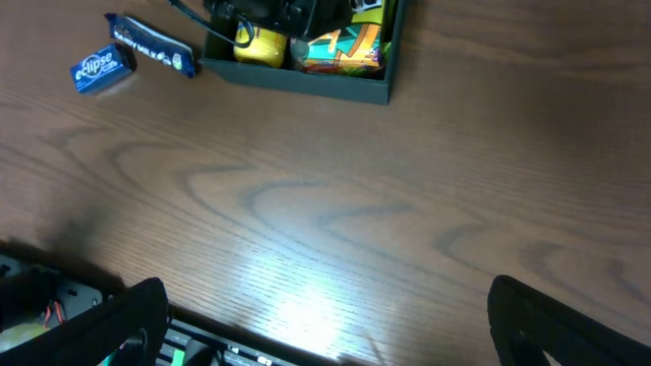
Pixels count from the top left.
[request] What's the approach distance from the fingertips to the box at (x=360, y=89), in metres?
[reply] Looks like 0.285 metres.
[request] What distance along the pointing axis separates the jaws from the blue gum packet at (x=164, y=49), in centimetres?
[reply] 36.8 centimetres along the approach axis.
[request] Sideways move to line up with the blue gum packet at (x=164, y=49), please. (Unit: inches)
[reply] I'd say 7.9 inches to the left.
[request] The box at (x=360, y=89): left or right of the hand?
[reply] Right, judging by the image.
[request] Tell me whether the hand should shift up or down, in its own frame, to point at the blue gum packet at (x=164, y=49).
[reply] Shift up.
